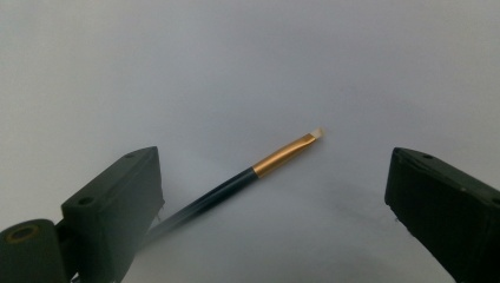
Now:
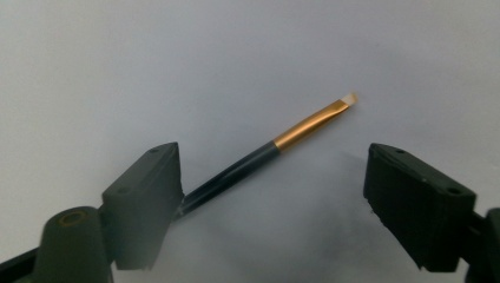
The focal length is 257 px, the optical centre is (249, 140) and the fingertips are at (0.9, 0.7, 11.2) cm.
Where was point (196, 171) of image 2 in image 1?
[178, 197]
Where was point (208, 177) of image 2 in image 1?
[189, 201]
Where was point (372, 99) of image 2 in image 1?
[337, 133]
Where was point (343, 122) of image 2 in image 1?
[313, 152]
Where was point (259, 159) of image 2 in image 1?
[239, 183]
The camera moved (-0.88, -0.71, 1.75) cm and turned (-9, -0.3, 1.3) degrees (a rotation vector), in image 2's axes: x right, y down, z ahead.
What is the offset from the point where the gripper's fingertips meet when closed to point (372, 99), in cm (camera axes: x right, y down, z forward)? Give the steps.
Same point in image 1: (337, 133)
Lens distortion: small
Corrected for the turn = (337, 133) rotated by (9, 0.3, -1.3) degrees = (339, 90)
Parallax in x = 339 - 372 = -33 px
Pixels from centre = 339 - 249 = 90 px
Depth = (focal length × move right - pixels from centre × move ahead) / parallax = (257 × (-0.88) - 90 × 1.75) / (-33) = (-226.16 - 157.5) / (-33) = -383.66 / (-33) = 11.6 cm
Right of the camera = (x - centre x) × depth / focal length = (372 - 249) × 11.6 / 257 = 5.6 cm
Down from the camera = (y - centre y) × depth / focal length = (99 - 140) × 11.6 / 257 = -1.9 cm
From the fingertips = (right, down, depth) - fingertips = (5.6, -1.9, 11.6) - (0.9, 0.7, 11.2) = (4.7, -2.6, 0.4) cm
Between the fingers? no
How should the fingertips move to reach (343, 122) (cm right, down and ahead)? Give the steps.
Same point in image 1: (313, 152)
Lens distortion: small
Corrected for the turn = (313, 152) rotated by (9, 0.3, -1.3) degrees = (315, 110)
Parallax in x = 315 - 343 = -28 px
Pixels from centre = 315 - 249 = 66 px
Depth = (focal length × move right - pixels from centre × move ahead) / parallax = (257 × (-0.88) - 66 × 1.75) / (-28) = (-226.16 - 115.5) / (-28) = -341.66 / (-28) = 12.2 cm
Right of the camera = (x - centre x) × depth / focal length = (343 - 249) × 12.2 / 257 = 4.5 cm
Down from the camera = (y - centre y) × depth / focal length = (122 - 140) × 12.2 / 257 = -0.9 cm
From the fingertips = (right, down, depth) - fingertips = (4.5, -0.9, 12.2) - (0.9, 0.7, 11.2) = (3.6, -1.6, 1.0) cm
Between the fingers? maybe
